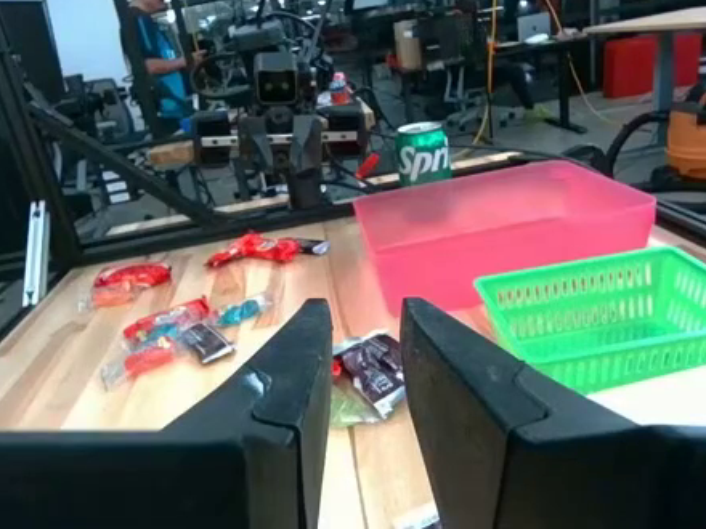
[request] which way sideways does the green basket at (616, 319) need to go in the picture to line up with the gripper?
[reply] left
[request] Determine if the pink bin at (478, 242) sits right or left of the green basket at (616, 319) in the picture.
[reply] left
